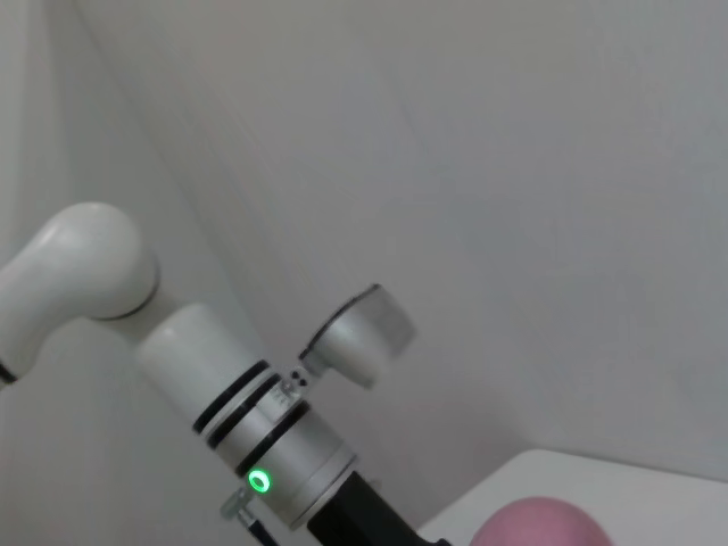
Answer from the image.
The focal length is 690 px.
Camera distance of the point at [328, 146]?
861mm
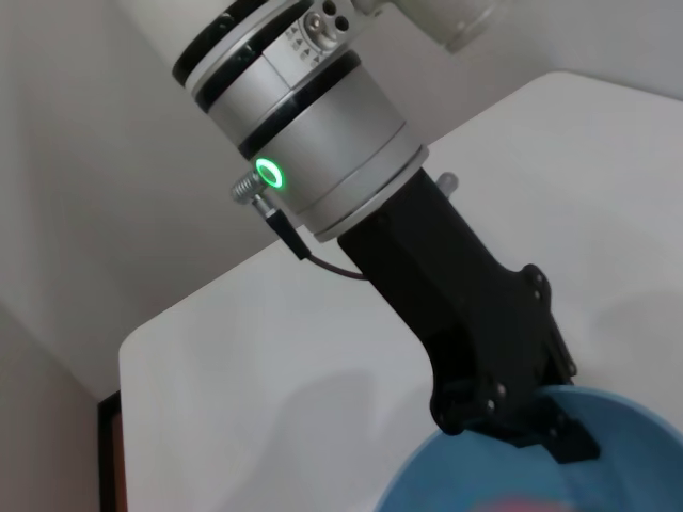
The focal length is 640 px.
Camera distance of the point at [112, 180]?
1166mm
